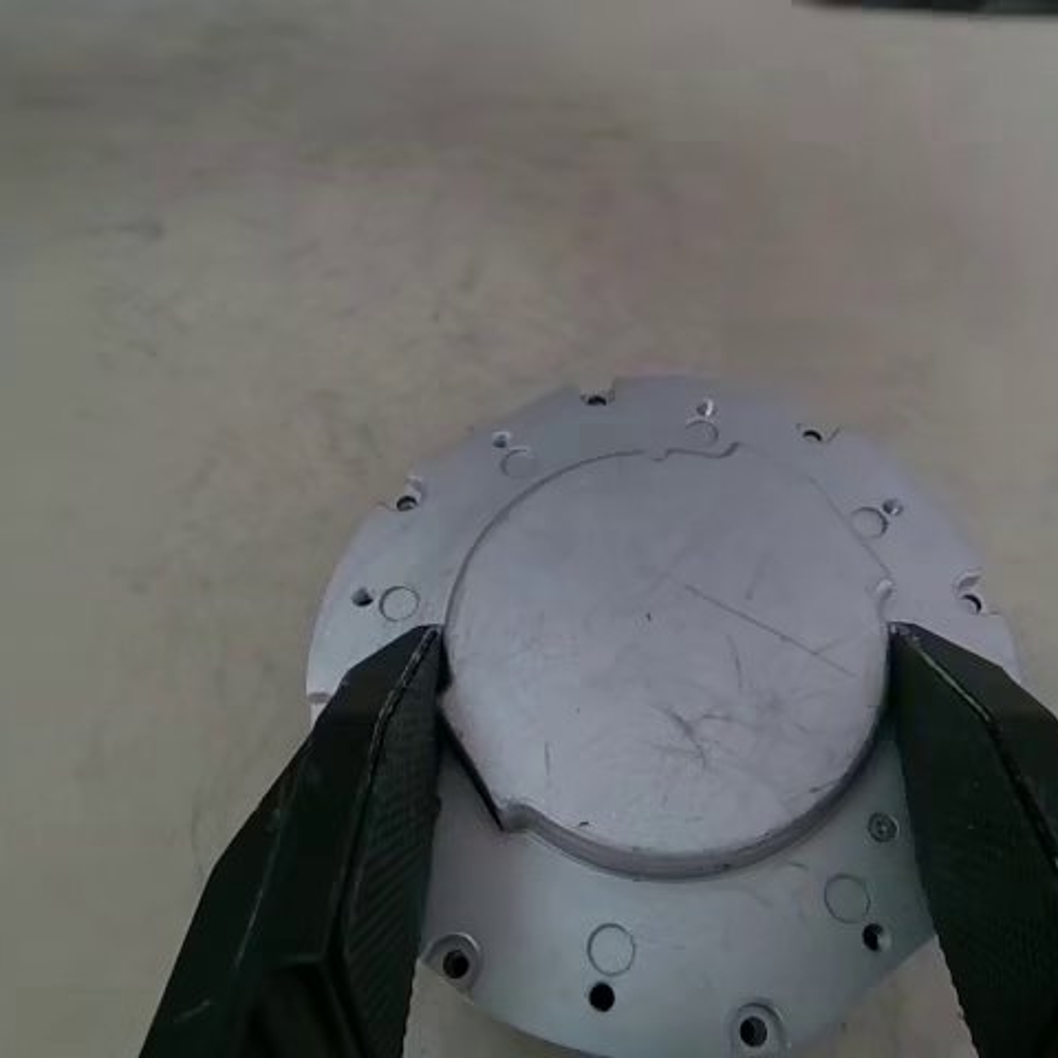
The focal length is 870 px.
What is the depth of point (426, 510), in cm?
11.5
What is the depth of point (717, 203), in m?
0.200
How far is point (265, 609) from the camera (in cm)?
14.9
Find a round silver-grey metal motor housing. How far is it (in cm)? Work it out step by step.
Pixel: (664, 567)
Edges: (323, 611), (903, 800)
Span in the image = √((903 − 323)² + (800 − 611)²) = 610 px
Actual span ≈ 7.2 cm
Depth = focal length × actual span ÷ span in the image = 870 × 7.2 ÷ 610 = 10.3 cm
